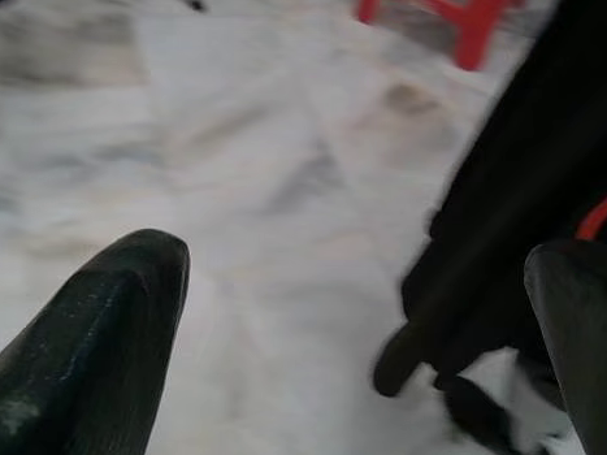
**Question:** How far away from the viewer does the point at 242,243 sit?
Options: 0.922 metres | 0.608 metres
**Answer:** 0.922 metres

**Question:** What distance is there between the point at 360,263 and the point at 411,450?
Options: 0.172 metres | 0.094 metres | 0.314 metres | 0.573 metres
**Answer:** 0.314 metres

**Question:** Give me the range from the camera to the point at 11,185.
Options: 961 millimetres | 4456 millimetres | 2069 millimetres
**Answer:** 961 millimetres

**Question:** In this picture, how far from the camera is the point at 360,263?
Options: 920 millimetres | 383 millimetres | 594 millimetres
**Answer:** 920 millimetres

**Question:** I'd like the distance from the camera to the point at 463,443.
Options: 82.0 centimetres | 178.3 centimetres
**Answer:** 82.0 centimetres

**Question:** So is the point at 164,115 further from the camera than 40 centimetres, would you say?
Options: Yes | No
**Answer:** Yes

